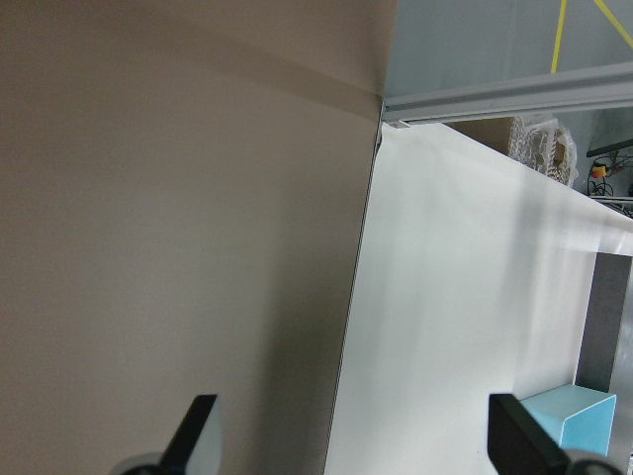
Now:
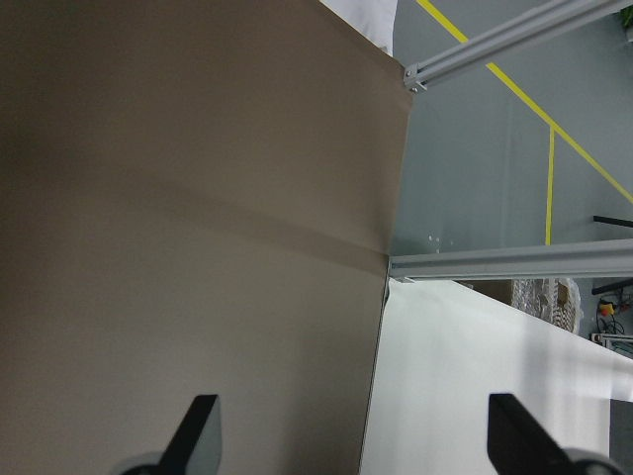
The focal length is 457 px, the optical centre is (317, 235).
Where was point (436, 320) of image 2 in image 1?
[431, 170]
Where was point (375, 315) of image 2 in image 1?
[366, 163]
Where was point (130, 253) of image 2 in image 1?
[74, 83]
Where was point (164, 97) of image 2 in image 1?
out of view
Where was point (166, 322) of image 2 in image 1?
[129, 165]
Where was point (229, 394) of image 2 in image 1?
[210, 243]
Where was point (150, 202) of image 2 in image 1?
[91, 19]
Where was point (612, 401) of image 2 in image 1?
[599, 253]
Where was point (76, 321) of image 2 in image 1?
[21, 162]
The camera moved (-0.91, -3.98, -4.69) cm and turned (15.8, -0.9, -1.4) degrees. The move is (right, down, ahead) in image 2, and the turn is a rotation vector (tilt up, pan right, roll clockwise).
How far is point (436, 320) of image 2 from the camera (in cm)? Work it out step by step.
In image 1: (431, 170)
Lens distortion: small
Corrected for the turn = (431, 170) rotated by (-15.8, 0.9, 1.4) degrees = (439, 300)
Disparity in y = 300 - 320 = -20 px
Pixels from centre = 300 - 235 = 65 px
Depth = (focal length * move down - pixels from centre * move ahead) / disparity = (457 * (-3.98) - 65 * (-4.69)) / (-20) = (-1818.86 - (-304.85)) / (-20) = -1514.01 / (-20) = 75.7 cm
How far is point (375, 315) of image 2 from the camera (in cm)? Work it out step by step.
In image 1: (366, 163)
Lens distortion: small
Corrected for the turn = (366, 163) rotated by (-15.8, 0.9, 1.4) degrees = (373, 291)
Disparity in y = 291 - 315 = -24 px
Pixels from centre = 291 - 235 = 56 px
Depth = (focal length * move down - pixels from centre * move ahead) / disparity = (457 * (-3.98) - 56 * (-4.69)) / (-24) = (-1818.86 - (-262.64)) / (-24) = -1556.22 / (-24) = 64.8 cm
